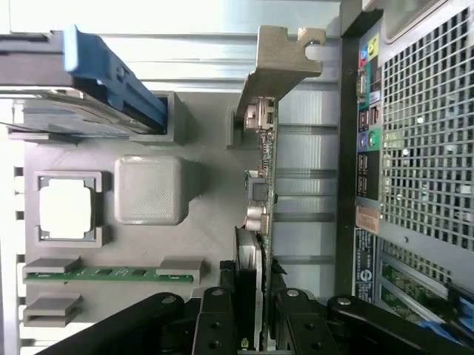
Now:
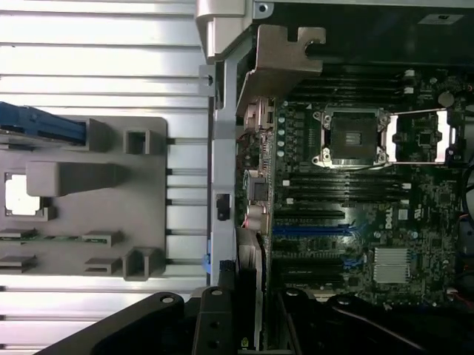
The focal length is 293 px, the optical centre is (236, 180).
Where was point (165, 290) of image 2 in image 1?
hidden
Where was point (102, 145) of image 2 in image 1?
[183, 135]
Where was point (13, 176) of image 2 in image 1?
[51, 181]
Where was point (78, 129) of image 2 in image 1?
[161, 107]
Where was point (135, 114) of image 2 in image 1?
[226, 91]
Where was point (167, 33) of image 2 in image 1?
out of view
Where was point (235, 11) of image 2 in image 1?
out of view
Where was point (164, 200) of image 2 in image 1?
hidden
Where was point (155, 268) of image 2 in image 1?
hidden
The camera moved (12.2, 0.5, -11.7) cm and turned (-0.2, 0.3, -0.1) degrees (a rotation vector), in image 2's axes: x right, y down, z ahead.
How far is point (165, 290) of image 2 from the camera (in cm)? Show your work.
Same point in image 1: hidden, so can't triangulate
Depth by eye ≈ 38.8 cm
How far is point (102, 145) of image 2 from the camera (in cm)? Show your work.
Same point in image 1: (183, 135)
Lens distortion: small
Corrected for the turn = (183, 135) rotated by (0.2, -0.3, 0.1) degrees = (181, 134)
Disparity in x = 181 - 102 = 79 px
Pixels from centre = 181 - 236 = -55 px
Depth = (focal length · move right - pixels from centre · move ahead) / disparity = (293 · 12.2 - (-55) · (-11.7)) / 79 = (3574.6 - 643.5) / 79 = 2931.1 / 79 = 37.1 cm
